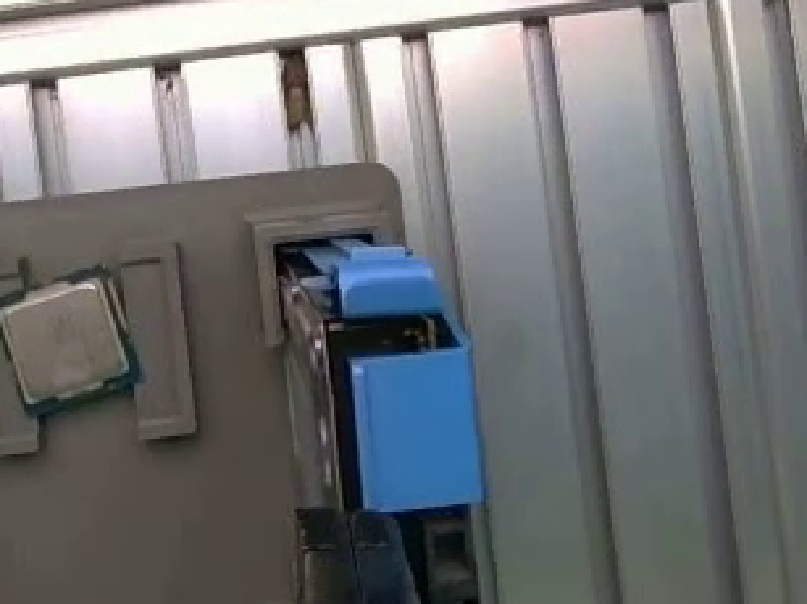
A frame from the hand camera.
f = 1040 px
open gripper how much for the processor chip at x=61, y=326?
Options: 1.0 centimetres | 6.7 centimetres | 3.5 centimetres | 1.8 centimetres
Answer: 3.5 centimetres
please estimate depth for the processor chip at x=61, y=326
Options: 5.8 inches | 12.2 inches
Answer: 12.2 inches
